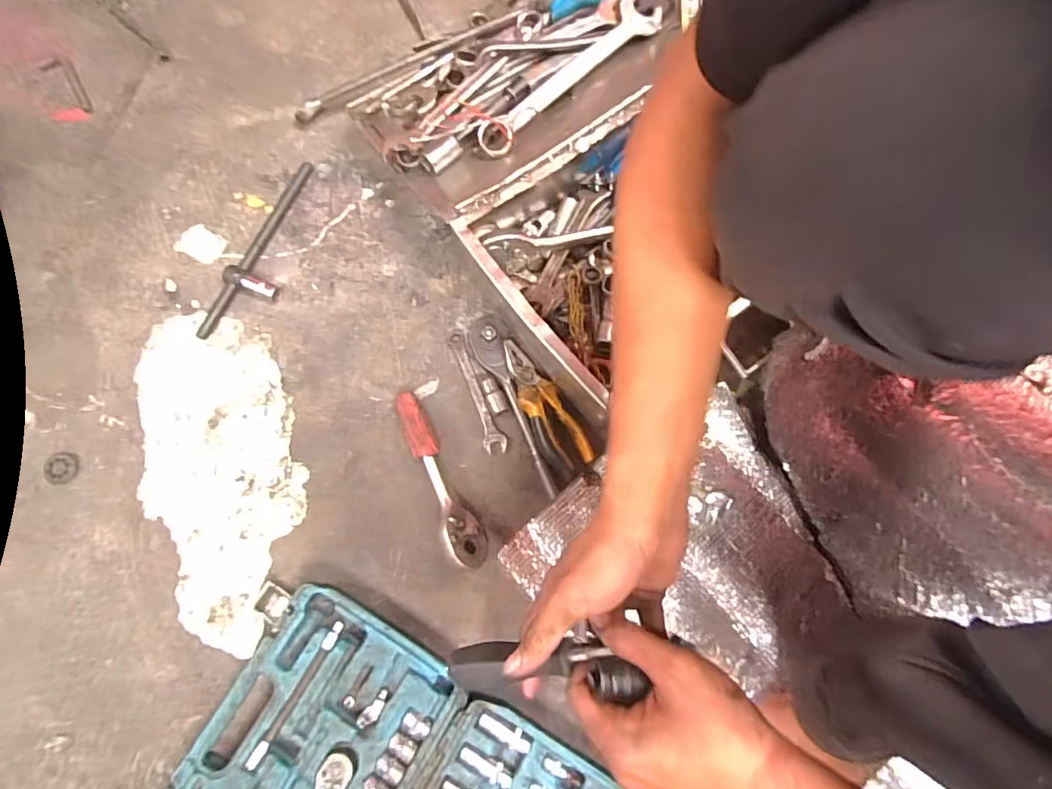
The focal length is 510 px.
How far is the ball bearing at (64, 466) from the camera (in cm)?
56.1
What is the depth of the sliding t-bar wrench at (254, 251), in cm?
60.5
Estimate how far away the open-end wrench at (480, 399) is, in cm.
56.7
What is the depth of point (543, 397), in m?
0.53
